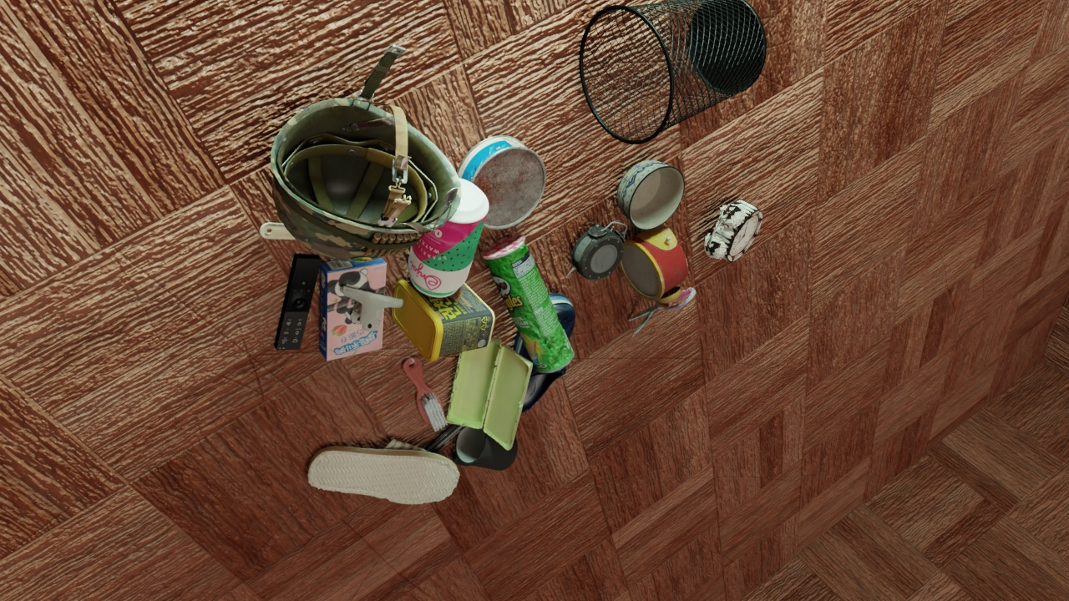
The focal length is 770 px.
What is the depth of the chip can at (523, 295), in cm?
121.1
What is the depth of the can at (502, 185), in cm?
111.1
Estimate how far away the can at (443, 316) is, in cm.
113.4
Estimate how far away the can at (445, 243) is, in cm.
106.6
